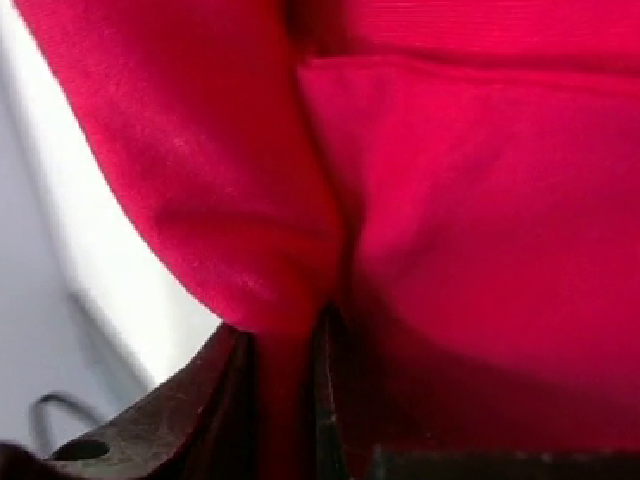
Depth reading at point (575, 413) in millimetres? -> 88
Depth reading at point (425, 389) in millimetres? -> 111
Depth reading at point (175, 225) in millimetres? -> 114
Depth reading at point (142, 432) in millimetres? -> 80
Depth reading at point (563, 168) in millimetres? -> 78
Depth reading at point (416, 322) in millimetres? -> 108
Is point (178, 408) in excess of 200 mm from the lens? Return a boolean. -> False
